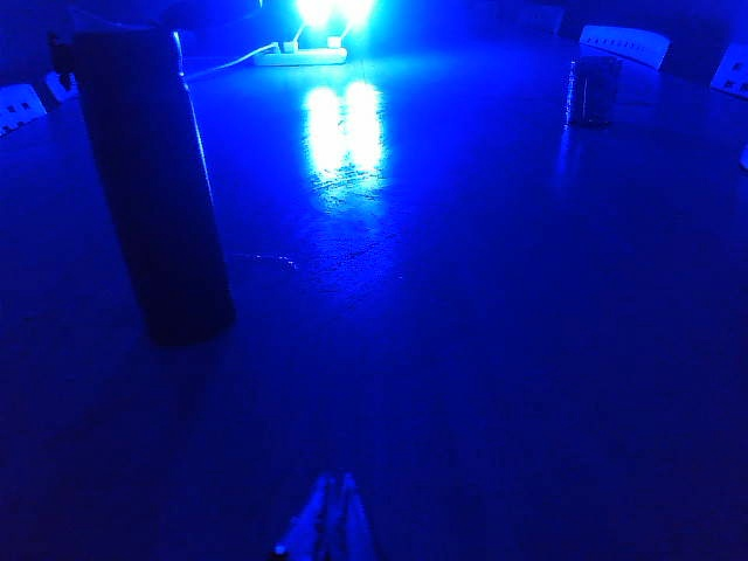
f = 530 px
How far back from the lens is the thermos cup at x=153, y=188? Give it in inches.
12.9 in

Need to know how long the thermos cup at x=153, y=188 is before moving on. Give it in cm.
20.4 cm

